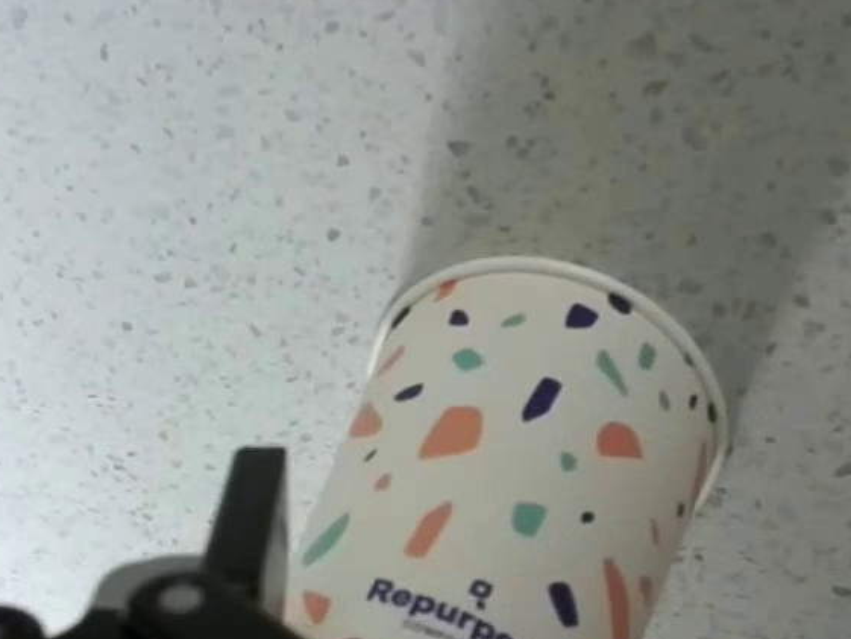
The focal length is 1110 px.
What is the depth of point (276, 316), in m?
0.287
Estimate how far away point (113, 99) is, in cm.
26.6
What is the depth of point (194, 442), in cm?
32.6
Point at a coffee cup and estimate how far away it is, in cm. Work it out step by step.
Pixel: (511, 475)
Edges: (353, 419), (674, 558)
Size in the image = sqrt((674 - 353)**2 + (558 - 419)**2) = 350 px
True size ~ 7.0 cm
Distance = focal length * true size / size in the image = 1110 * 7.0 / 350 = 22.2 cm
